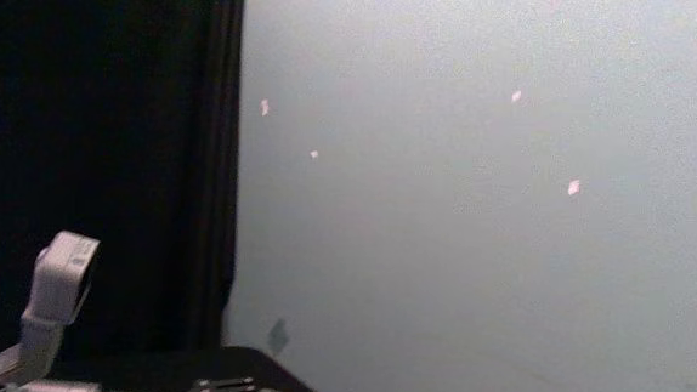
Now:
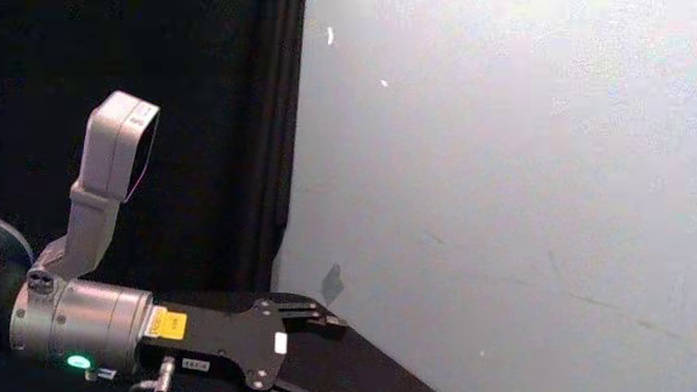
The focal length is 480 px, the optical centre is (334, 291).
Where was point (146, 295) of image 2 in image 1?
[94, 388]
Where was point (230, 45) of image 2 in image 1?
[171, 115]
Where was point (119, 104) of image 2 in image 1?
[63, 248]
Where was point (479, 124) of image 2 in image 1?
[396, 197]
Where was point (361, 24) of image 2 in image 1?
[292, 99]
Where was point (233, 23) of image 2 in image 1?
[173, 95]
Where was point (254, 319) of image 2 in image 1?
out of view
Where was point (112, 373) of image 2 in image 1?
out of view
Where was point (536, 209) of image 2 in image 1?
[447, 274]
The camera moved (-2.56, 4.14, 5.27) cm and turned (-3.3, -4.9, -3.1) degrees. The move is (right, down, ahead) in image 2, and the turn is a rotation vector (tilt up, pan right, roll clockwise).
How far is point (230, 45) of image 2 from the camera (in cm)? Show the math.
Same point in image 1: (171, 115)
Lens distortion: small
Corrected for the turn = (171, 115) rotated by (3.3, 4.9, 3.1) degrees = (223, 80)
Disparity in y = 80 − 45 = 35 px
Pixels from centre = 80 − 291 = -211 px
Depth = (focal length × move down − pixels from centre × move ahead) ÷ disparity = (480 × 4.14 − (-211) × 5.27) ÷ 35 = (1987.2 − (-1111.97)) ÷ 35 = 3099.17 ÷ 35 = 88.5 cm
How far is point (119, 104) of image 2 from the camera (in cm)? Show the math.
Same point in image 1: (63, 248)
Lens distortion: small
Corrected for the turn = (63, 248) rotated by (3.3, 4.9, 3.1) degrees = (116, 209)
Disparity in y = 209 − 104 = 105 px
Pixels from centre = 209 − 291 = -82 px
Depth = (focal length × move down − pixels from centre × move ahead) ÷ disparity = (480 × 4.14 − (-82) × 5.27) ÷ 105 = (1987.2 − (-432.14)) ÷ 105 = 2419.34 ÷ 105 = 23.0 cm
